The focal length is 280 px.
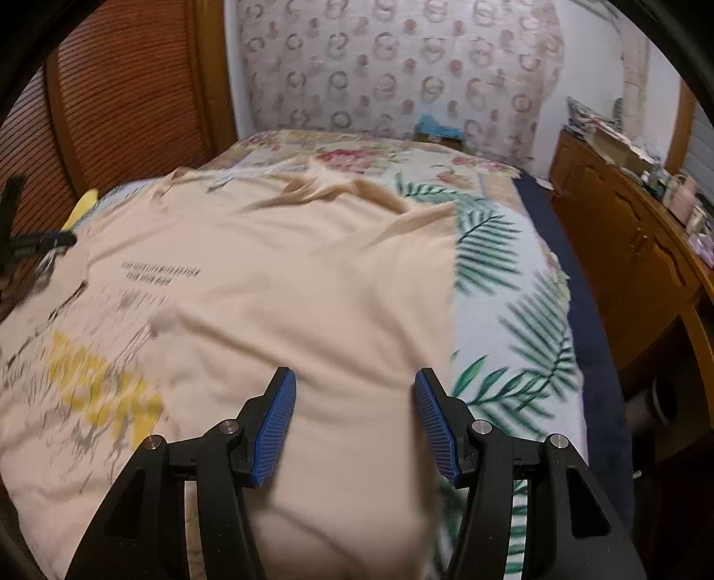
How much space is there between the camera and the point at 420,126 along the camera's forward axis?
155.1 centimetres

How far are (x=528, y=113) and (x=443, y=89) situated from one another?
1.903 feet

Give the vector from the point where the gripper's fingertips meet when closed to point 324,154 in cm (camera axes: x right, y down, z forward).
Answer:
(-9.2, -49.0, 62.4)

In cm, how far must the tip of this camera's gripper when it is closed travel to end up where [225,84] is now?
201.7

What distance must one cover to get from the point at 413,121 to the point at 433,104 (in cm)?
18.5

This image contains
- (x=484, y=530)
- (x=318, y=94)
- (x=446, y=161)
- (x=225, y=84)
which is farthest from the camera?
(x=318, y=94)

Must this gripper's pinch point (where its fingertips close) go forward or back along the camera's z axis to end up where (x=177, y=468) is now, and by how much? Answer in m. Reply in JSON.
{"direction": "back", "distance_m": 0.074}

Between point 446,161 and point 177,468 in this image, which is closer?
point 177,468

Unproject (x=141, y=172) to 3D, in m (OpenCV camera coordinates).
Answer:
(-0.828, -0.521, 0.766)

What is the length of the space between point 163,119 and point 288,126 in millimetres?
1159

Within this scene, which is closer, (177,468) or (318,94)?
(177,468)

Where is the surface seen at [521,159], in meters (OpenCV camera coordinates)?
(1.126, -0.991, 1.466)

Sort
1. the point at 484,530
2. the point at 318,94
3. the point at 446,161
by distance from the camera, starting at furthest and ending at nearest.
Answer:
the point at 318,94, the point at 446,161, the point at 484,530

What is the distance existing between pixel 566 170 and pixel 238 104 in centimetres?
237.6

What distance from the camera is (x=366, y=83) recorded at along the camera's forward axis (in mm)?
1408

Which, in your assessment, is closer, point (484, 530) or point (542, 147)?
point (484, 530)

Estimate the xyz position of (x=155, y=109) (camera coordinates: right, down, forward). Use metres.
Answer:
(-0.792, -0.780, 0.691)

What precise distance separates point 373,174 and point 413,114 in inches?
51.60

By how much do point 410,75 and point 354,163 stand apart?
1.286 meters

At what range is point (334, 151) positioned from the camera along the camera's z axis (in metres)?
0.768

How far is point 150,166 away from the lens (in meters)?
0.797

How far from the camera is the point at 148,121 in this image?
0.689 m

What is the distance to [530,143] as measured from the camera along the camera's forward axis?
1.367 m

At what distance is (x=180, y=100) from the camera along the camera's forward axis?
0.791m

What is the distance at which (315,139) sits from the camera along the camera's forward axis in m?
0.882

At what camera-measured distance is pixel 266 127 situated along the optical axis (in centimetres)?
176.2

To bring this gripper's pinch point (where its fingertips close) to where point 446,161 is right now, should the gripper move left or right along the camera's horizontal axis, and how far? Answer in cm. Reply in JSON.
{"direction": "right", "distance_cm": 28.1}
